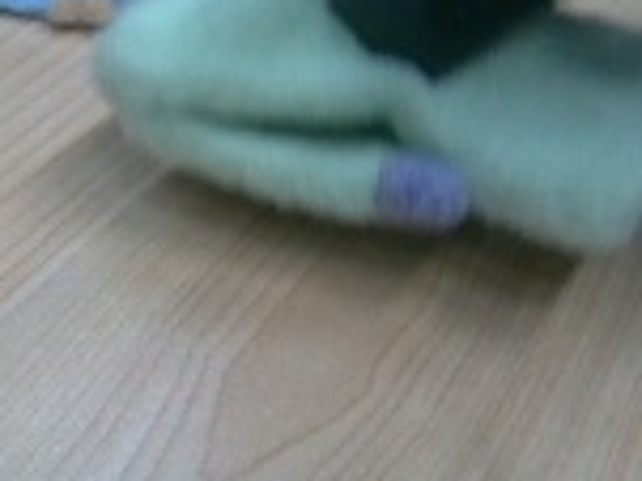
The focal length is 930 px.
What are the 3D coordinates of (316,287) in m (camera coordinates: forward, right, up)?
(0.184, -0.002, -0.009)

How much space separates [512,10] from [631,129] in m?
0.030

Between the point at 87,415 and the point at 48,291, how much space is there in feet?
0.103

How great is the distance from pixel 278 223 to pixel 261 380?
0.142ft

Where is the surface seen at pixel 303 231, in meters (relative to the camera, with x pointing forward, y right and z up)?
(0.196, -0.004, 0.002)

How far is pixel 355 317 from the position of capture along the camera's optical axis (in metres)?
0.180

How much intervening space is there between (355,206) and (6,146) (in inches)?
3.45

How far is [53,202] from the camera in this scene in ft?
0.642

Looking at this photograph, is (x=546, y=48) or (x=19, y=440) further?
(x=546, y=48)

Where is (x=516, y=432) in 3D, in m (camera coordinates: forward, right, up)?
(0.164, 0.031, -0.031)

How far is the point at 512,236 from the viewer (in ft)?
0.665

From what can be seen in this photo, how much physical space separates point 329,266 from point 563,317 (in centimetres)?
4.4

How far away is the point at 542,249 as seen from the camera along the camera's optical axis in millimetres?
200

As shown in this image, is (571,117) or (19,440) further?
(571,117)

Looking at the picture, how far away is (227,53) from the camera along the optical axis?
0.580 feet

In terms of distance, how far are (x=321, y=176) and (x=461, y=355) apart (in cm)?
4.1

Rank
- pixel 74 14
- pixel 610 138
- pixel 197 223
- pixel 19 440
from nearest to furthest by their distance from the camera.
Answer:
pixel 19 440, pixel 610 138, pixel 197 223, pixel 74 14

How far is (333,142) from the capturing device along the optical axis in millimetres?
179

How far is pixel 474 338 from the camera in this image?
7.05 inches

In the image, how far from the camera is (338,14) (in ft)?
0.582

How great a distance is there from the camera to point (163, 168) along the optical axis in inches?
8.20

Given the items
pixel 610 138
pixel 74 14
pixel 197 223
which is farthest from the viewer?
pixel 74 14

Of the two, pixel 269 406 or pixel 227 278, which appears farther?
pixel 227 278
